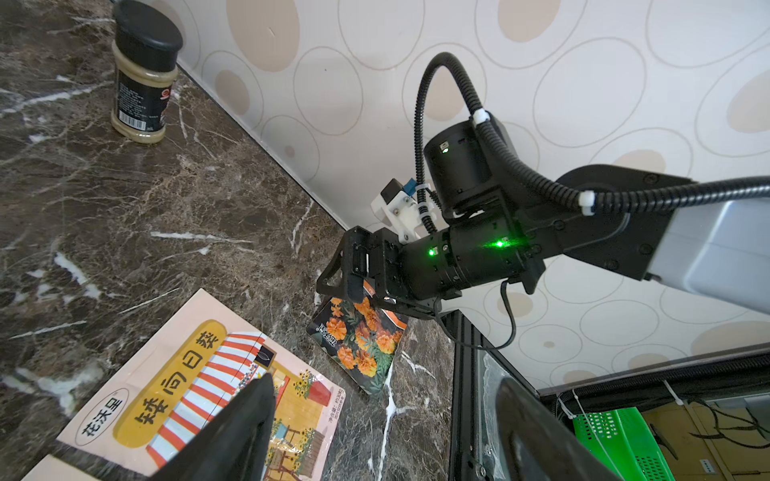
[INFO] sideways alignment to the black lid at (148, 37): Left by 172 mm
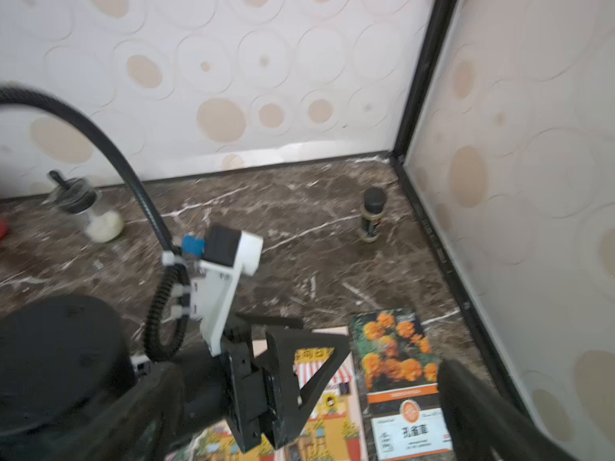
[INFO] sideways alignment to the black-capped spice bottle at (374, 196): Right by 108 mm
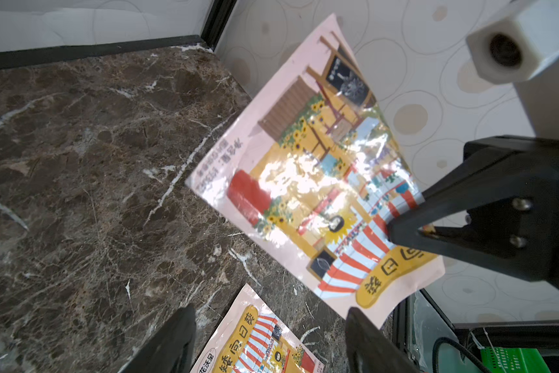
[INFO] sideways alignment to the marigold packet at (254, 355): Left by 16 mm
